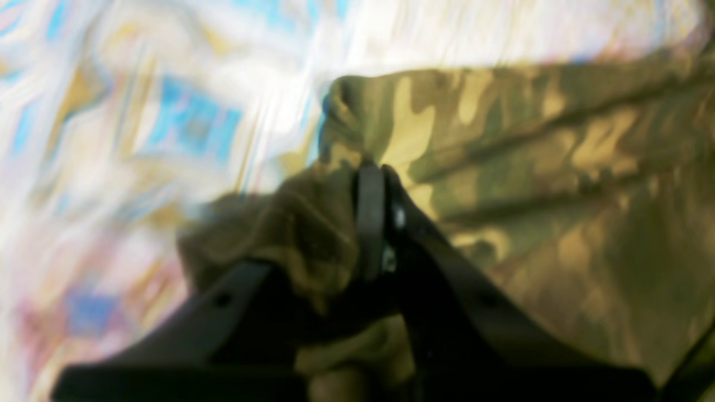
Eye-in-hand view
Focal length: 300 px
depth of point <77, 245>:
0.108 metres.
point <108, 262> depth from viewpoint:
0.110 metres.
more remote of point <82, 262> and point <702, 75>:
Point <702, 75>.
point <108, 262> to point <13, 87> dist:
0.067 metres.
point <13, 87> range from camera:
0.101 metres.
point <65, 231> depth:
0.107 metres.
